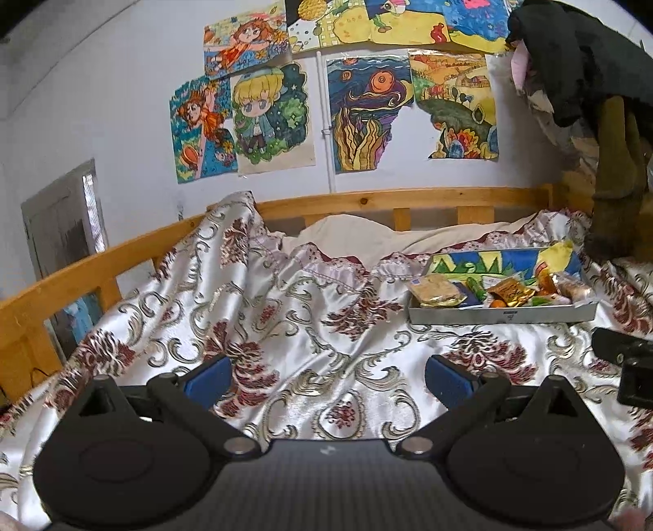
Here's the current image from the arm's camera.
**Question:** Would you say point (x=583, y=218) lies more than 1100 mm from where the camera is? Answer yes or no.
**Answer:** No

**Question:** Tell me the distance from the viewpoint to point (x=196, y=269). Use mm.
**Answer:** 527 mm

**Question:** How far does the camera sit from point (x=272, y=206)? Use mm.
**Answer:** 876 mm

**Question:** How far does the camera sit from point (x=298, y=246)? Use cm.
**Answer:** 77.7 cm

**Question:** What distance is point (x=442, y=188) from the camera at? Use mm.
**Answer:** 789 mm

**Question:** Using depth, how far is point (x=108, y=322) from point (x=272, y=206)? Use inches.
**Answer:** 24.7 in

